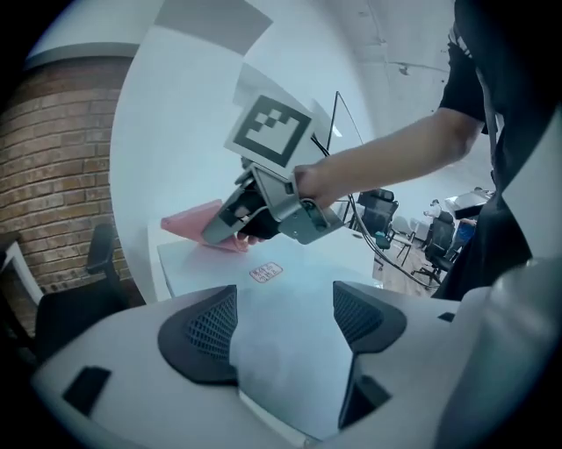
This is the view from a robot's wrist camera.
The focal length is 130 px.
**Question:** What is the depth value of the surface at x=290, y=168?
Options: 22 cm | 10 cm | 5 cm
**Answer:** 10 cm

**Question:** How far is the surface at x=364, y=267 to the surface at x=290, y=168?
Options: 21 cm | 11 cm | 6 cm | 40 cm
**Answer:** 40 cm

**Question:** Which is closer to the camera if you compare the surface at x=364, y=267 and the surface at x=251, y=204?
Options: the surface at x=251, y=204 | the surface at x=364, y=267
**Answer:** the surface at x=251, y=204

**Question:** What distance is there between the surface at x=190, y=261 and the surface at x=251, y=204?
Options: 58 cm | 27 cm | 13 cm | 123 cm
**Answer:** 13 cm

